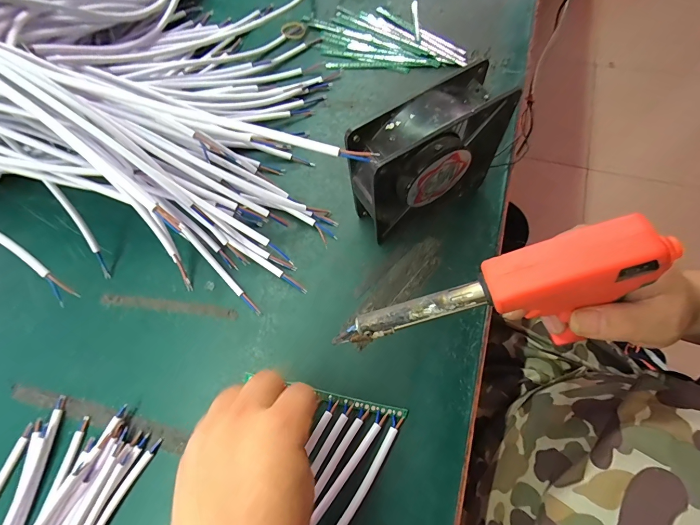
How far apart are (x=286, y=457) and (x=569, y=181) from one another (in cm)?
139.2

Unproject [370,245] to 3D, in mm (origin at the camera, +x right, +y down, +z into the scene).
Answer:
(19, -17, 328)

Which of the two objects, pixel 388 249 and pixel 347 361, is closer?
pixel 347 361

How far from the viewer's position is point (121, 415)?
0.946ft

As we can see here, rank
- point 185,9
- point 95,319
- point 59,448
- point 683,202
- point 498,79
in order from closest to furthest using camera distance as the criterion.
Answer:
1. point 59,448
2. point 95,319
3. point 498,79
4. point 185,9
5. point 683,202

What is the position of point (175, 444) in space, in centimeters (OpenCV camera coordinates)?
(-14.3, 14.9, 28.3)

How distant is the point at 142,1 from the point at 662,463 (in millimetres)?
666

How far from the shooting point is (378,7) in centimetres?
45.7

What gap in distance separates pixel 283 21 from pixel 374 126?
334mm

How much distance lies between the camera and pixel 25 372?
316mm

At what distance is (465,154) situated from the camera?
0.880 ft

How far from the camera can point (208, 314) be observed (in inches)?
12.62

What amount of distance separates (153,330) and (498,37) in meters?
0.498

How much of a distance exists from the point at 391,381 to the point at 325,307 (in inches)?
3.35

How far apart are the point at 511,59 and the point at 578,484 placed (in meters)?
0.420

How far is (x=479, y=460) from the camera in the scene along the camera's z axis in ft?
1.142

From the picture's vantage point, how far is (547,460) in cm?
28.0

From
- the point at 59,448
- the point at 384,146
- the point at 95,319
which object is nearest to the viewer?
the point at 384,146

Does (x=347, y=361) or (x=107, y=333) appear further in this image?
(x=107, y=333)

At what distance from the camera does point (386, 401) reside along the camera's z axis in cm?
27.8

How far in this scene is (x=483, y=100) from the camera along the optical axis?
0.821 feet

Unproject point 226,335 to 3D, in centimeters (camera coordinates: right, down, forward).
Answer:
(-11.2, 6.6, 31.4)

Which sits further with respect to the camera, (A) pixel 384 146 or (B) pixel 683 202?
(B) pixel 683 202
